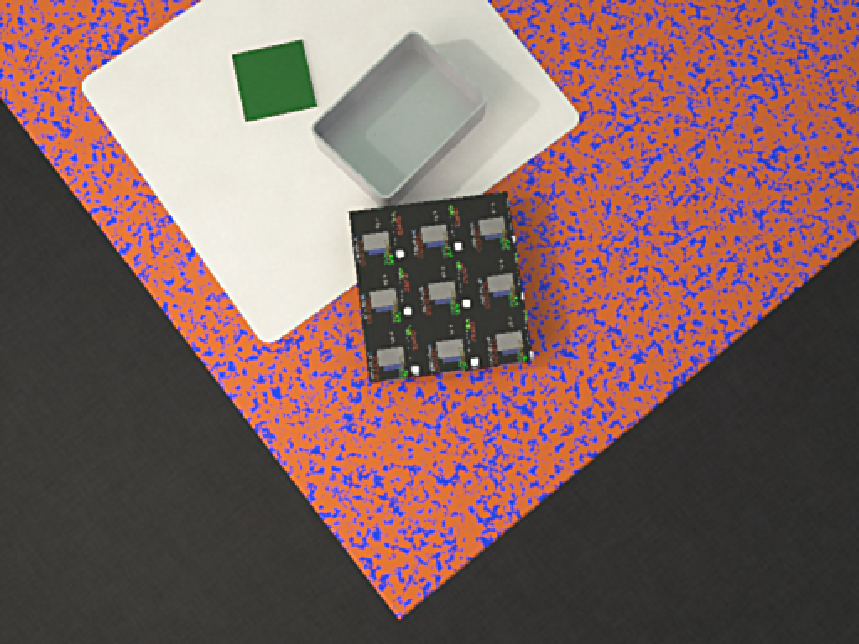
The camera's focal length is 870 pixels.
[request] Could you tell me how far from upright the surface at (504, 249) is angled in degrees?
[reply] 90°
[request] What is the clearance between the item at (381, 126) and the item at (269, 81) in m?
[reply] 0.023 m
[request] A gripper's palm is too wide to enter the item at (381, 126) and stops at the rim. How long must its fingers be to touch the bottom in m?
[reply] 0.035 m
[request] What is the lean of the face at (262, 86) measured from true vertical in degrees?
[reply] 90°
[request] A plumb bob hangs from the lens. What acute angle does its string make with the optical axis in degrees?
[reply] 9°
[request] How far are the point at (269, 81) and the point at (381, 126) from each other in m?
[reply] 0.124 m
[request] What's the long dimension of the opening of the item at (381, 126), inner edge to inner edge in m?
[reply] 0.141 m
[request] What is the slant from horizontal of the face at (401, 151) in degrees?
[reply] 0°
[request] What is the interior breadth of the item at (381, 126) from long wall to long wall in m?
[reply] 0.101 m
